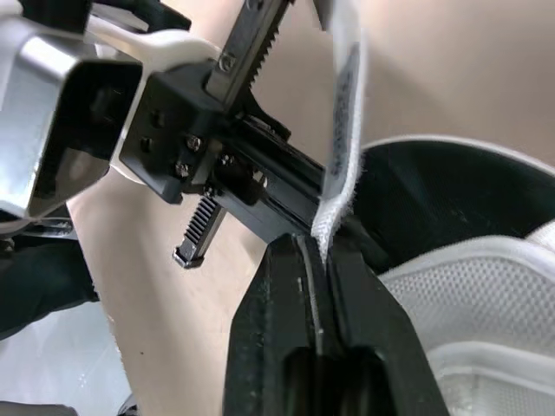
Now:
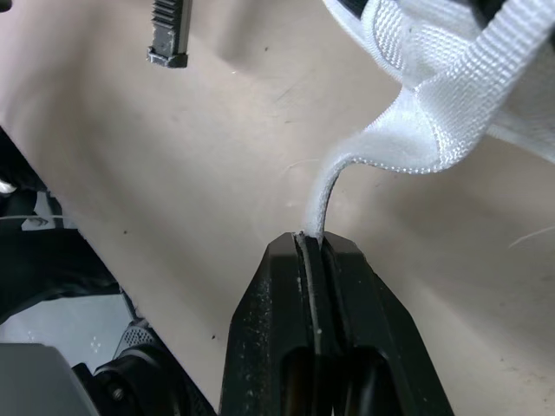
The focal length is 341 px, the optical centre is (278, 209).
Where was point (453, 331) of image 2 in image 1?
out of view
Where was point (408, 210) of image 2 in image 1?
out of view
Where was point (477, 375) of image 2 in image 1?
out of view
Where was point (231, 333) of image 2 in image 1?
on the gripper
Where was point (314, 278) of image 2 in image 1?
on the gripper
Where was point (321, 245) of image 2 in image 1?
on the gripper
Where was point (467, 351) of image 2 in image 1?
out of view
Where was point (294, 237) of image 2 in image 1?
on the gripper
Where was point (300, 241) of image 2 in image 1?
on the gripper
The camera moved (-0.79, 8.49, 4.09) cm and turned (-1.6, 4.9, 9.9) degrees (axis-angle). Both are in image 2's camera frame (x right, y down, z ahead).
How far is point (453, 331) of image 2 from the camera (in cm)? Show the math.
In image 1: out of view, so can't triangulate
Depth by eye ≈ 10.0 cm
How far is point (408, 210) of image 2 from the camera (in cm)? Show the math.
In image 1: out of view, so can't triangulate
Depth by eye ≈ 10.4 cm
